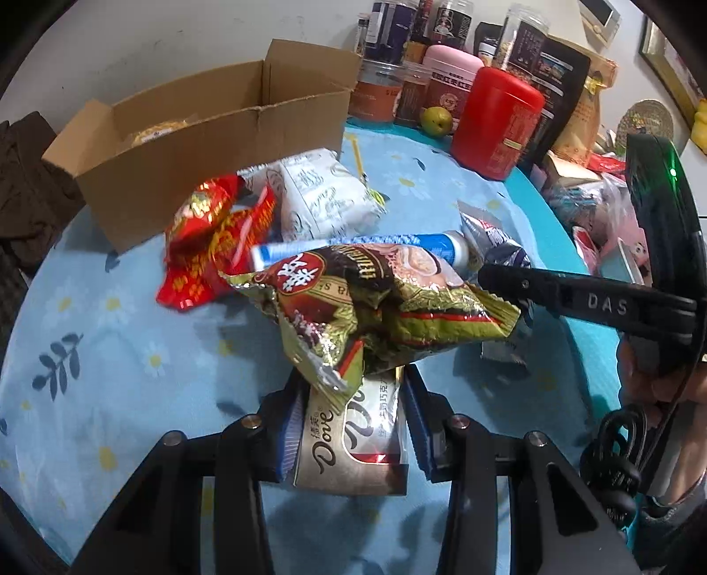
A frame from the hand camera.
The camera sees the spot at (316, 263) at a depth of 3.3 inches.
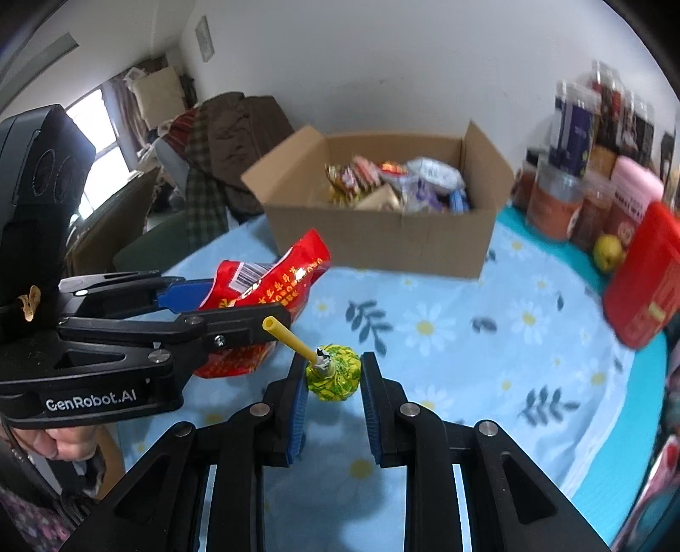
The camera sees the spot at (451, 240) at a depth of 8.4 inches.
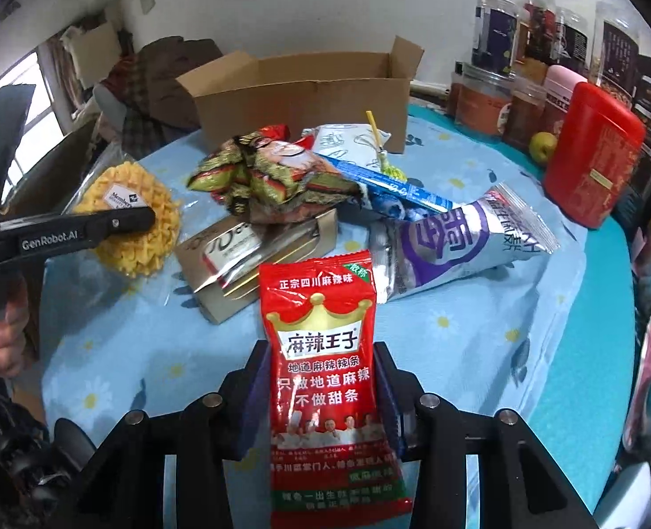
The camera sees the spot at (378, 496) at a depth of 2.7 inches.
